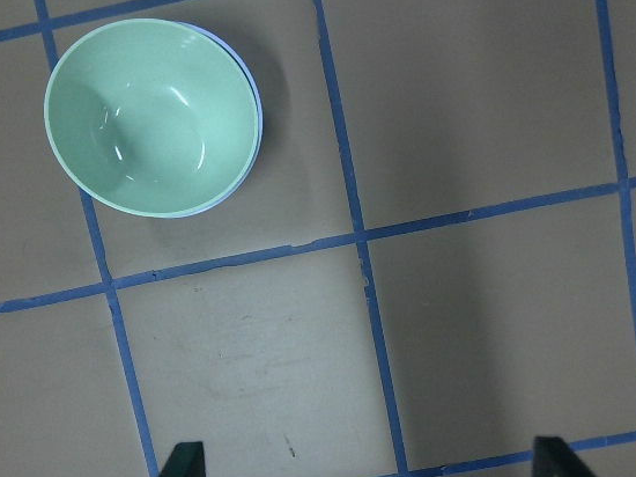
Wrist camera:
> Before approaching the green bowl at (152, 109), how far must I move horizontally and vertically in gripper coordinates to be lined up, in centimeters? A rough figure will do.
left by 16; up by 15
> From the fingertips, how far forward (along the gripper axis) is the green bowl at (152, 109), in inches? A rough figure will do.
13
